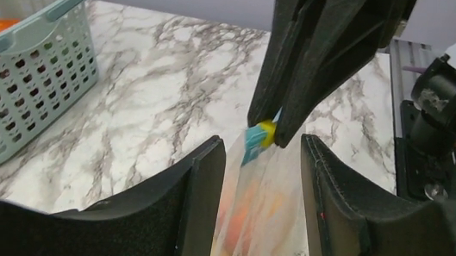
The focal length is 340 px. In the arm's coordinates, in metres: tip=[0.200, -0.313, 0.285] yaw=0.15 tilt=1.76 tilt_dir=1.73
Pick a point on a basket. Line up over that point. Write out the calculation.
Basket: pixel (47, 61)
Where the gripper would land: (261, 142)
Offset right in the picture ≈ -0.284 m
Offset up in the picture ≈ 0.275 m
Picture right, in the arm's axes = (cos(yaw), sin(yaw)) = (cos(0.15), sin(0.15)) = (0.989, 0.149)
Picture up, in the arm's axes = (-sin(yaw), cos(yaw)) = (-0.149, 0.989)
Move = offset right · picture right + offset up · picture up = -0.284 · (0.989, 0.149) + 0.275 · (-0.149, 0.989) = (-0.322, 0.230) m
Target = tip + move = (0.200, -0.313) + (-0.322, 0.230) = (-0.122, -0.083) m
Distance to move = √((-0.322)² + 0.230²) = 0.396 m
Lined up before the move (within 0.02 m)? 0.396 ≥ 0.02, so no
